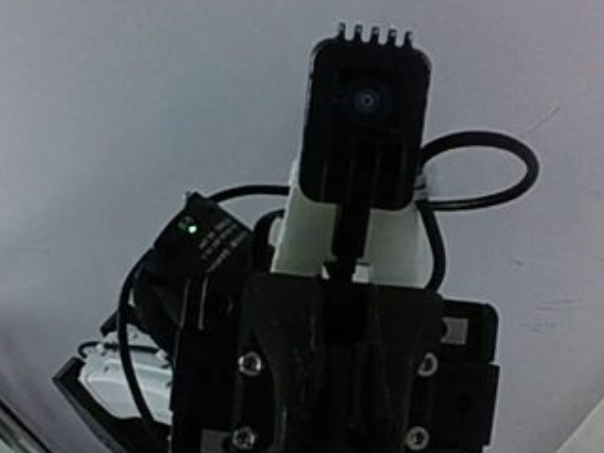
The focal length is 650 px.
Seen from the camera, pixel column 474, row 163 lies at a depth of 0.718 m.
Pixel column 2, row 114 is at a depth of 0.779 m.
Going straight from pixel column 8, row 38 to pixel column 597, row 299 covers 0.804 m.
